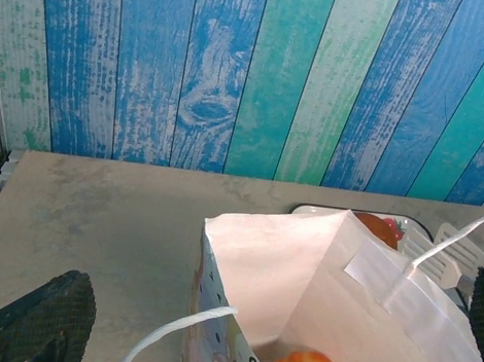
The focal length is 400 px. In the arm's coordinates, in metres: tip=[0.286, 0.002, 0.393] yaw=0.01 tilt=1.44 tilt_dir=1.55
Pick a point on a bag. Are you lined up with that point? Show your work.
Bag: at (310, 281)
Where the gripper would land if lowered straight down: below the image
Offset right in the image ~ 0.085 m
Offset up in the image ~ 0.178 m
Image right, in the arm's axes = (cos(yaw), sin(yaw)) = (cos(0.01), sin(0.01)) = (1.000, 0.010)
Image up, in the arm's axes = (-sin(yaw), cos(yaw)) = (-0.010, 1.000)
Move = offset right * image right + offset up * image up = 0.085 * (1.000, 0.010) + 0.178 * (-0.010, 1.000) = (0.083, 0.179) m
New position = tip + move = (0.286, 0.002) + (0.083, 0.179) = (0.369, 0.181) m
Distance to move = sqrt(0.083**2 + 0.179**2) = 0.197 m
Lined up (within 0.02 m)? 0.197 >= 0.02, so no
